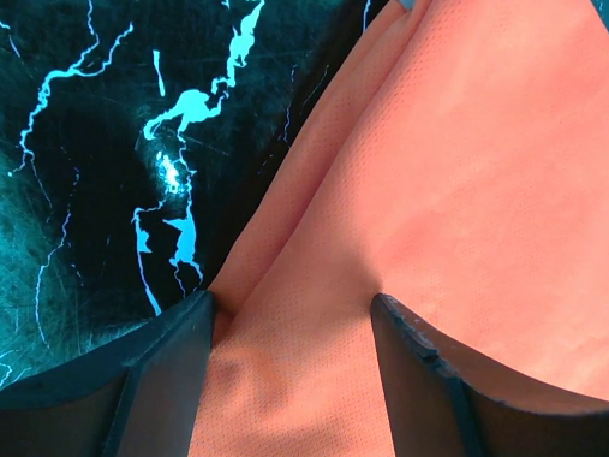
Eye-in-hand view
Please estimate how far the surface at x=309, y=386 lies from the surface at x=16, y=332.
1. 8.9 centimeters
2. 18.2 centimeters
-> 1. 8.9 centimeters
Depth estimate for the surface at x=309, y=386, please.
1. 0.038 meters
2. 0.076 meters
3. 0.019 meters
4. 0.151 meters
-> 4. 0.151 meters
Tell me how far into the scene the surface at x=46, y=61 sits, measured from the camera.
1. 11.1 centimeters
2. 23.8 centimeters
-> 1. 11.1 centimeters
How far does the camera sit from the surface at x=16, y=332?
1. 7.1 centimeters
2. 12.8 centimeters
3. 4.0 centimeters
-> 2. 12.8 centimeters
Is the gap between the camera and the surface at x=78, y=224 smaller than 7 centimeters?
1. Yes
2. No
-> 2. No
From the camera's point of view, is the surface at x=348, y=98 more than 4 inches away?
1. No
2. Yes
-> 2. Yes
